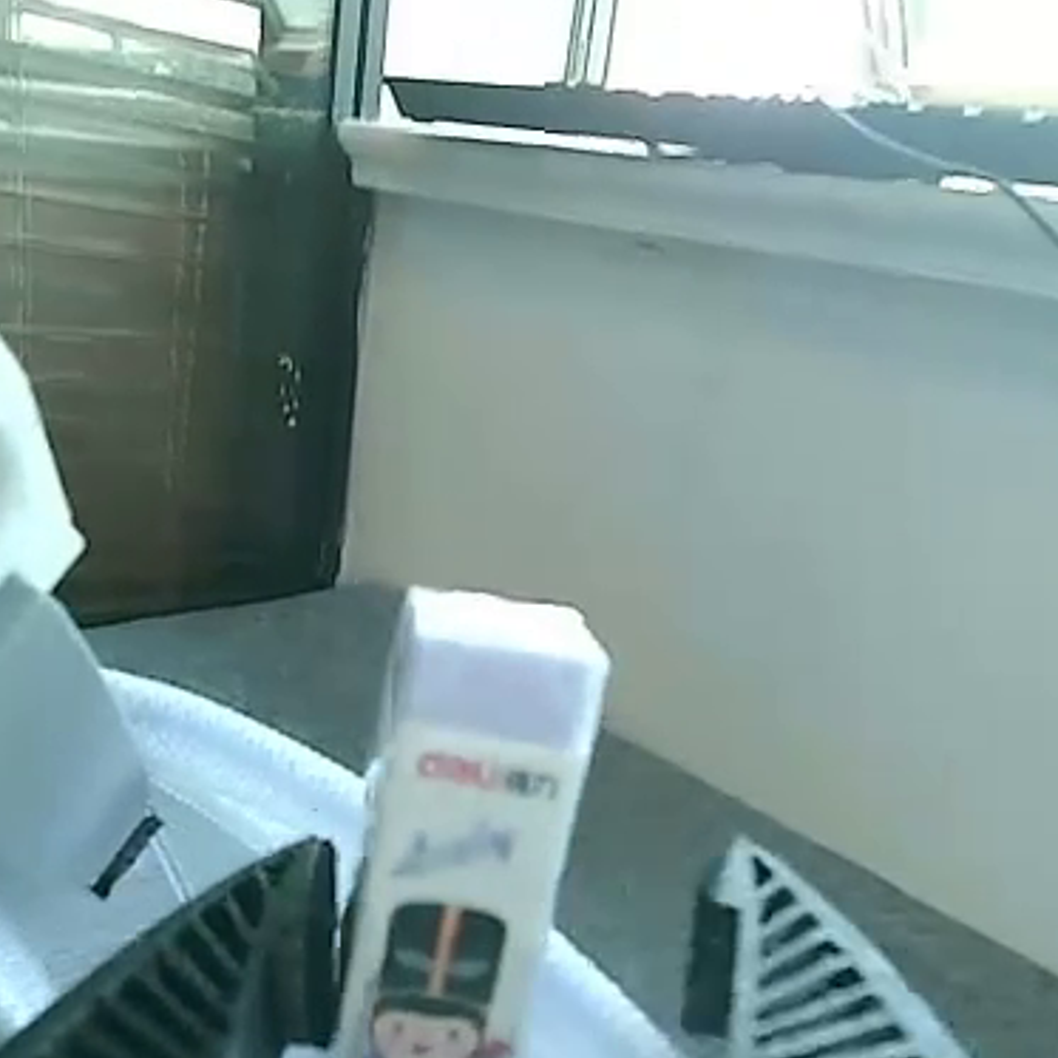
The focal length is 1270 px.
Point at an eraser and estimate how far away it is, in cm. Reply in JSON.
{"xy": [452, 917], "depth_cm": 11.6}
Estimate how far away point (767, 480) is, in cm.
53.8
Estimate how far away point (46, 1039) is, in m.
0.095
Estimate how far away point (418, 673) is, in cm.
11.0
